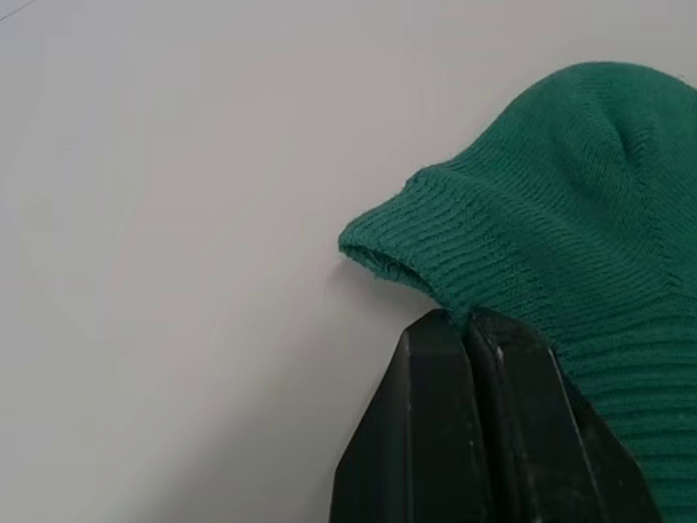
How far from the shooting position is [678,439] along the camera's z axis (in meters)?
0.088

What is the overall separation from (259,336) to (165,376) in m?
0.016

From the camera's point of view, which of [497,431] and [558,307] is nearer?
[497,431]

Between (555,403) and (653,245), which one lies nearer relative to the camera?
(555,403)

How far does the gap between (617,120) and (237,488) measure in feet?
0.303

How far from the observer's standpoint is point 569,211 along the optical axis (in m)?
0.109

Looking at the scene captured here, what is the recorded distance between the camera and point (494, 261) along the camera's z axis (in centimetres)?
9.9

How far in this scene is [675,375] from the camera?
0.302 feet

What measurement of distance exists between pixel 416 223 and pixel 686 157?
5.6cm

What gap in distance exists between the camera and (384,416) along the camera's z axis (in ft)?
0.210

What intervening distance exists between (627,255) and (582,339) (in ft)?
0.062

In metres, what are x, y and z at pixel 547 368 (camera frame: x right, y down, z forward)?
(0.023, 0.012, 0.068)

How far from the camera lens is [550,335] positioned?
96mm

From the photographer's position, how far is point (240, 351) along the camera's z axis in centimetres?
10.1

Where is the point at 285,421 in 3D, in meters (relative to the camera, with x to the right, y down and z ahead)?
(-0.009, 0.024, 0.094)

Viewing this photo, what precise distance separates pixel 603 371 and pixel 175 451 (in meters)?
0.067

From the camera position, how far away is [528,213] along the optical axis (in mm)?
105

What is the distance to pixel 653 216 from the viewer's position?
4.27 inches

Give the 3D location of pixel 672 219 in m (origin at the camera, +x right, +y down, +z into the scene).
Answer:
(0.059, -0.008, 0.108)

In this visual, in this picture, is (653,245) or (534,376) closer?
(534,376)

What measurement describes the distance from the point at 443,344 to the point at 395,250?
0.028 metres
